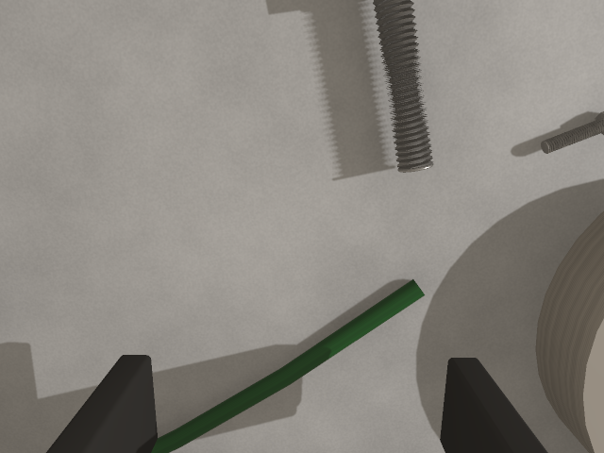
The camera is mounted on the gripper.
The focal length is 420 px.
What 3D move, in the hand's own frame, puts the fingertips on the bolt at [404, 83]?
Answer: Travel 2.7 cm to the right, 8.1 cm up and 1.4 cm forward.
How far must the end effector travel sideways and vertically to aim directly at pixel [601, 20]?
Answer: 8.1 cm to the right and 9.8 cm up to line up with pixel [601, 20].
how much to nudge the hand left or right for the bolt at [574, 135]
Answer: Something like 7.6 cm to the right.
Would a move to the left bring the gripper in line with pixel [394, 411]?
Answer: No.
